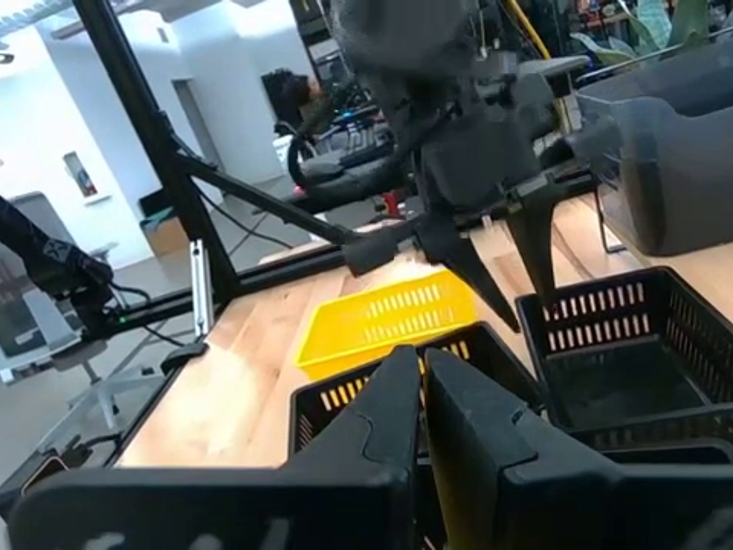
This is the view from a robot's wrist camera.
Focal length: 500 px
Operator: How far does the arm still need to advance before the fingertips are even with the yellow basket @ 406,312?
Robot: About 36cm.
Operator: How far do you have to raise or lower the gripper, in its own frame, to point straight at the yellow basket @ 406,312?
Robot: Down: 15cm.
